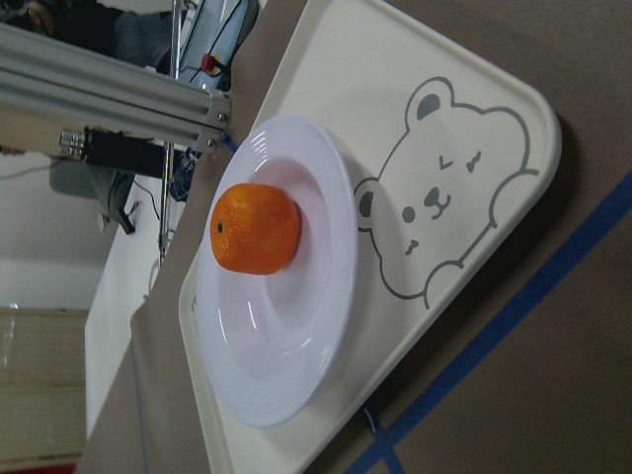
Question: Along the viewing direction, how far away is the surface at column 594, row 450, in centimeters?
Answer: 16.9 centimeters

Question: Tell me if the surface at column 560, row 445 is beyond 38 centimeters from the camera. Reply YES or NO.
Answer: NO

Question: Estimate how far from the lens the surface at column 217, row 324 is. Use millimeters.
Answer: 371 millimeters

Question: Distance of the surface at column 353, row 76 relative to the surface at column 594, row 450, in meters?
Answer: 0.245 meters

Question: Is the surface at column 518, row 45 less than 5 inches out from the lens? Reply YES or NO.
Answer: NO

